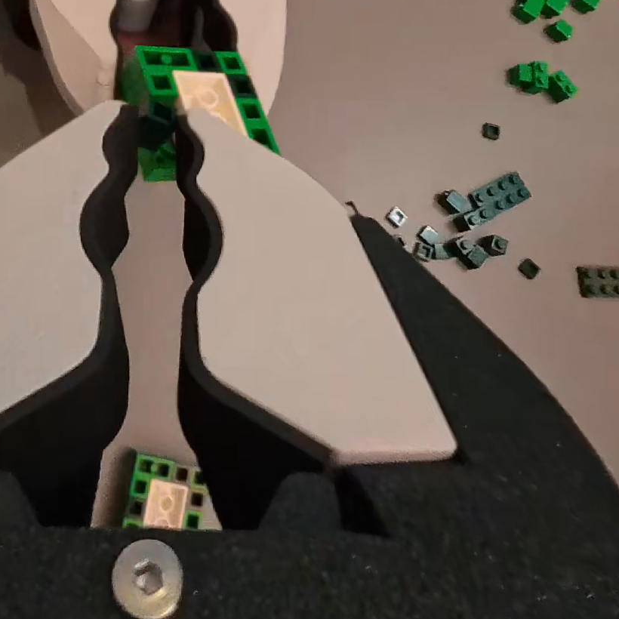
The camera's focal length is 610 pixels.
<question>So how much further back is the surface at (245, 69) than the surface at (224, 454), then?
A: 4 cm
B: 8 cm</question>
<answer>B</answer>
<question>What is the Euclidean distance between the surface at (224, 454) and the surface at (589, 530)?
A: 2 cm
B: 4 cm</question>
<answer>B</answer>
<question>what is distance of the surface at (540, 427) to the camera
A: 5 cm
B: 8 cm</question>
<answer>B</answer>
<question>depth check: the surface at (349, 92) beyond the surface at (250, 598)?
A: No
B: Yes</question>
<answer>B</answer>
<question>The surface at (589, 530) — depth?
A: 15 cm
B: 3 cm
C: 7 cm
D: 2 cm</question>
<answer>C</answer>
